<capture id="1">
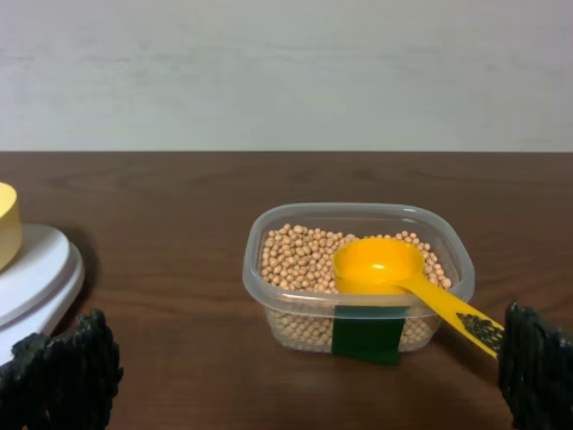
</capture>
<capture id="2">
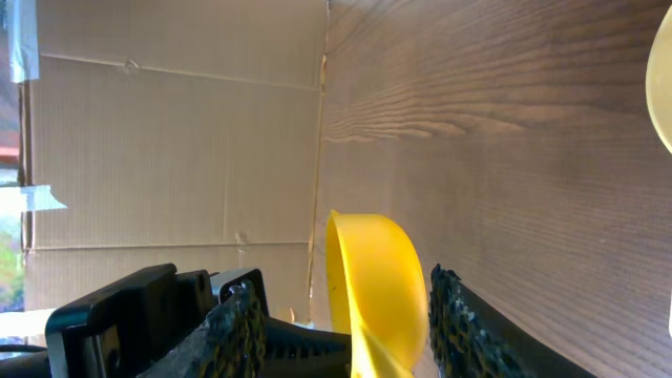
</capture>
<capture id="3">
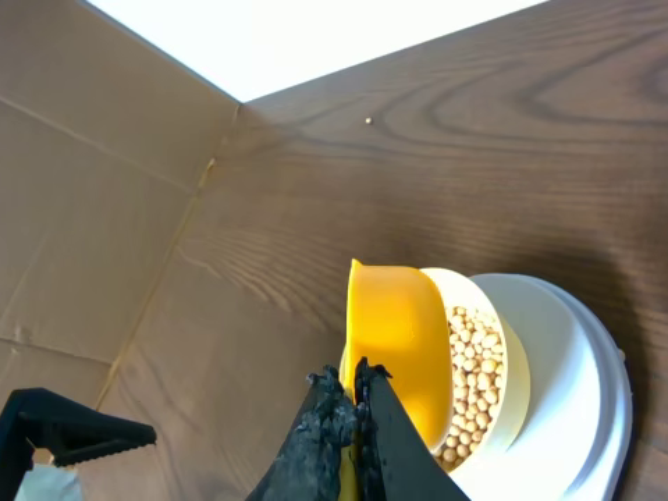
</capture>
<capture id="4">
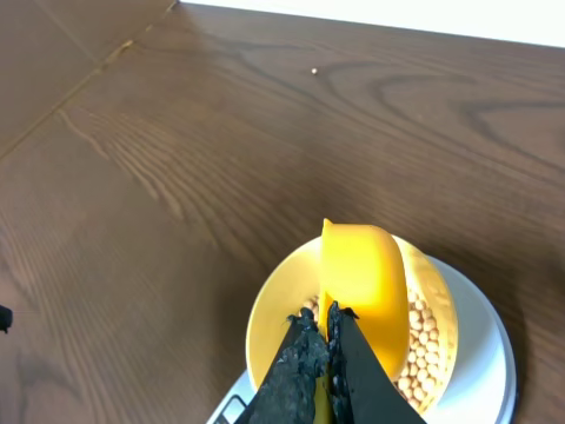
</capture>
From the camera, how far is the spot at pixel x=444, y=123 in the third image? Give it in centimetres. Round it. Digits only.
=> 44
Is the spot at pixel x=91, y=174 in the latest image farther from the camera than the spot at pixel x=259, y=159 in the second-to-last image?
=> Nope.
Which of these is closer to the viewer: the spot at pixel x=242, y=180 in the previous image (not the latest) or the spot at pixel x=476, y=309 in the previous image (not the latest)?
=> spot at pixel x=476, y=309 in the previous image (not the latest)
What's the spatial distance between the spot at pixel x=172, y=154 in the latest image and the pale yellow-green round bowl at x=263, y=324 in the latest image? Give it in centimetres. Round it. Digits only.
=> 34
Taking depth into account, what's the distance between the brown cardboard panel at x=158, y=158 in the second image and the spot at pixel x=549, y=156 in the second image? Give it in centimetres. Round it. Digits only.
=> 71
